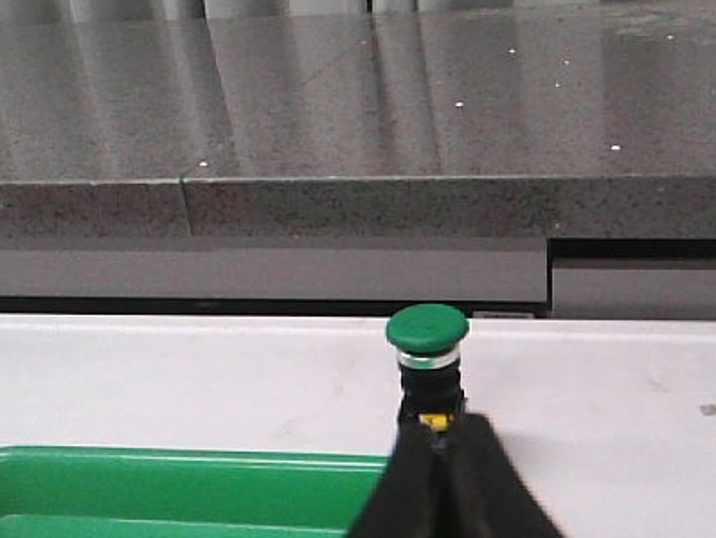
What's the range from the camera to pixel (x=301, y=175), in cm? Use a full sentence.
In camera coordinates, pixel (x=301, y=175) has a depth of 54.6 centimeters.

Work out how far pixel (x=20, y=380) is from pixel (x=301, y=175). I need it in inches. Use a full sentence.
Measured in 3D, the distance from pixel (x=20, y=380) to pixel (x=301, y=175) is 8.1 inches.

